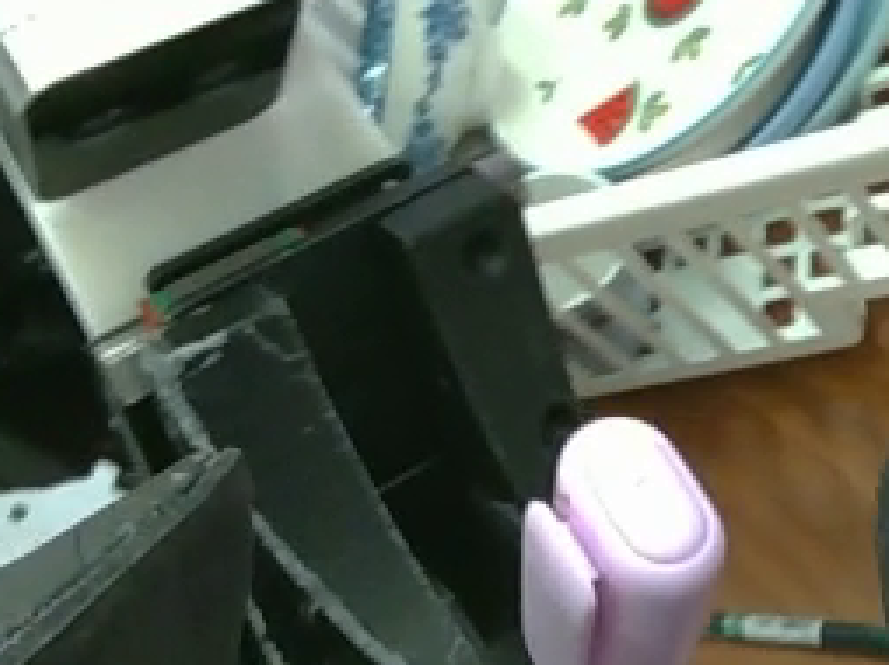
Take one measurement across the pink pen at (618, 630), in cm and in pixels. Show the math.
Physical size ≈ 2.2 cm
Edges: (523, 599), (689, 654)
Size in pixels = sqrt((689 - 523)^2 + (654 - 599)^2) = 175 px
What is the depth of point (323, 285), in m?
0.225
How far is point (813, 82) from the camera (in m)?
0.565
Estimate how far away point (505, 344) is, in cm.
22.8
